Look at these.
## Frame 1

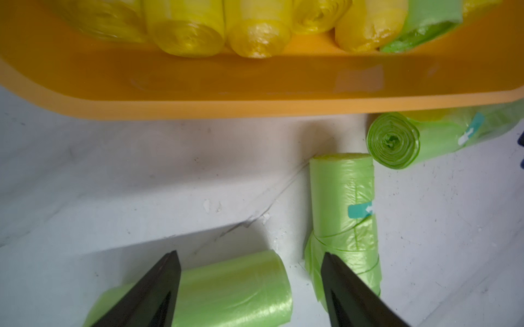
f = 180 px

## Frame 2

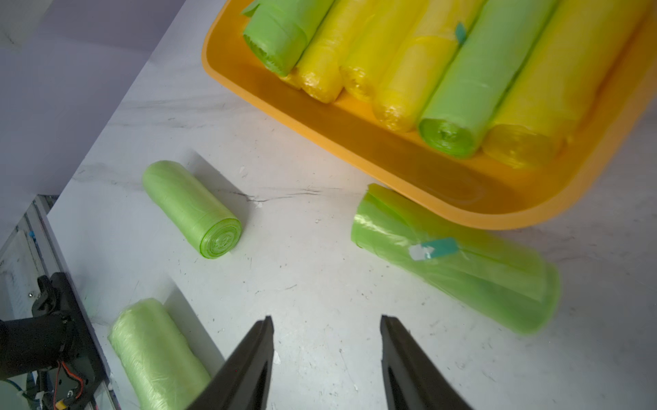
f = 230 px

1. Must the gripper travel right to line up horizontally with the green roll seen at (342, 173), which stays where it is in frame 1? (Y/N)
Y
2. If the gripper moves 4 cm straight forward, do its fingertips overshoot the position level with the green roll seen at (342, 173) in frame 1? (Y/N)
N
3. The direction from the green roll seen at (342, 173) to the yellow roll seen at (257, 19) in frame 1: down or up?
up
